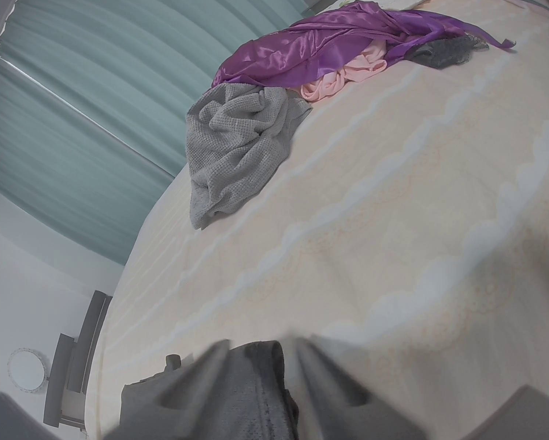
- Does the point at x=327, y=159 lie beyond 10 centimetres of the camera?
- Yes.
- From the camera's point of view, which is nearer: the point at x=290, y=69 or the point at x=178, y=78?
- The point at x=290, y=69.
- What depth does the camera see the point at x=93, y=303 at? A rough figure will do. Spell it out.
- One hundred forty-nine centimetres.
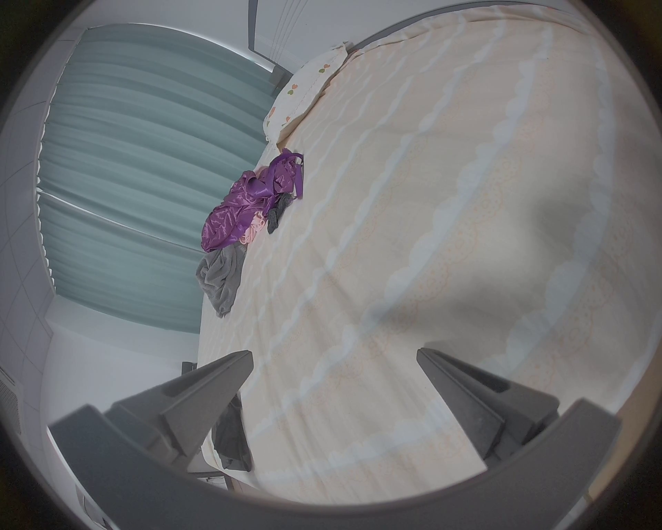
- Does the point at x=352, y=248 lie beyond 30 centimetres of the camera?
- No.
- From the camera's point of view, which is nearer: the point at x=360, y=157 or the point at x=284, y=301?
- The point at x=360, y=157.
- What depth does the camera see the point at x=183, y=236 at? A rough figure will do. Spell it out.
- One hundred forty centimetres.
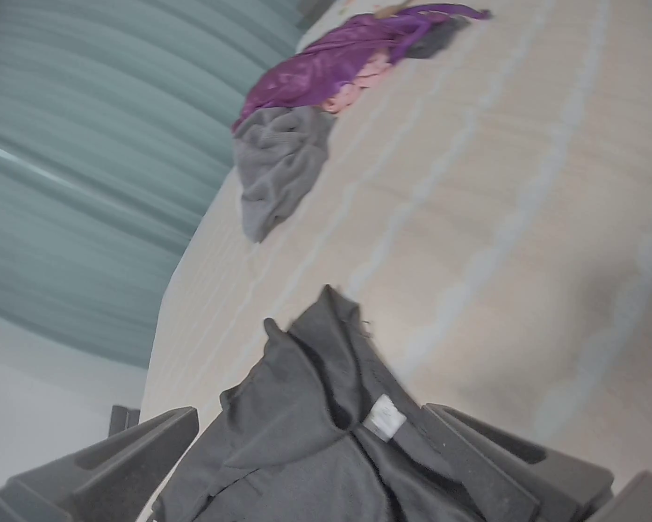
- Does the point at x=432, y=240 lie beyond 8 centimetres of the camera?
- Yes.
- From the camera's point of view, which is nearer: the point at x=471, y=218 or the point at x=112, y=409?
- The point at x=471, y=218.
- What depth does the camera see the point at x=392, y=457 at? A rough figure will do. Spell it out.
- Ten centimetres.
